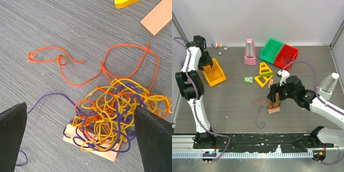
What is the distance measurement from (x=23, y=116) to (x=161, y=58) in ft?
0.616

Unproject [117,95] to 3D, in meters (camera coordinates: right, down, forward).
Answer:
(0.039, 0.012, 0.248)

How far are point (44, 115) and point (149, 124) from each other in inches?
8.13

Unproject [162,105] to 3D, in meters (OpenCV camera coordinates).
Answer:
(0.097, 0.024, 0.249)

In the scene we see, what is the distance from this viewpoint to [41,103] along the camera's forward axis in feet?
0.978

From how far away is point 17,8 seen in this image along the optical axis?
0.317 m

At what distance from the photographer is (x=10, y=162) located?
0.381 feet

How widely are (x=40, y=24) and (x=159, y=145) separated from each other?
0.862ft

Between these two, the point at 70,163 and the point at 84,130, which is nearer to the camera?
the point at 84,130

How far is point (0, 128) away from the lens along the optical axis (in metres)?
0.102

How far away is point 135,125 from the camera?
147mm

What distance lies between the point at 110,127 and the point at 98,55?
10.0 centimetres

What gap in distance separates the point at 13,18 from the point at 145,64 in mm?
220

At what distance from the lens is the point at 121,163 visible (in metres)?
0.261

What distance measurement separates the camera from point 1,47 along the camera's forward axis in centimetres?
32.4

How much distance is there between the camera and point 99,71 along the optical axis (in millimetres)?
274

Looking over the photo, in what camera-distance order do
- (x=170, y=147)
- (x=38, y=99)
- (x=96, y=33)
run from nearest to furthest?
(x=170, y=147)
(x=96, y=33)
(x=38, y=99)

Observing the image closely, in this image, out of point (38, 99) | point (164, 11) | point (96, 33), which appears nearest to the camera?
point (164, 11)

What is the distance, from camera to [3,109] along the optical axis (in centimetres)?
31.7

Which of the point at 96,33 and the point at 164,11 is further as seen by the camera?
the point at 96,33

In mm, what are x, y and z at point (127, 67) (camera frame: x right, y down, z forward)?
(56, -25, 263)

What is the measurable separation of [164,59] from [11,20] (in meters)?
0.243
